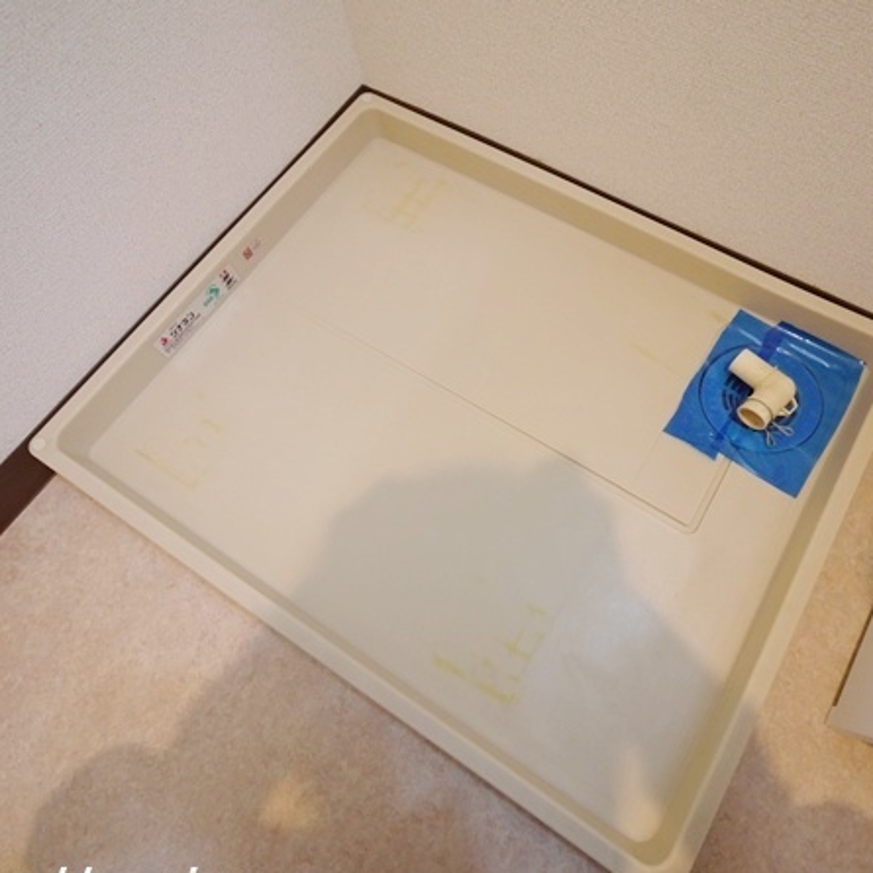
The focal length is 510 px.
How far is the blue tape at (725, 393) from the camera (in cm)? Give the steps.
Endpoints: (699, 366), (834, 434)
Physical size ≈ 17.8 cm
Apparent size = √((834 - 699)² + (434 - 366)²) = 151 px
Depth = focal length × physical size / apparent size = 510 × 17.8 / 151 = 60.1 cm
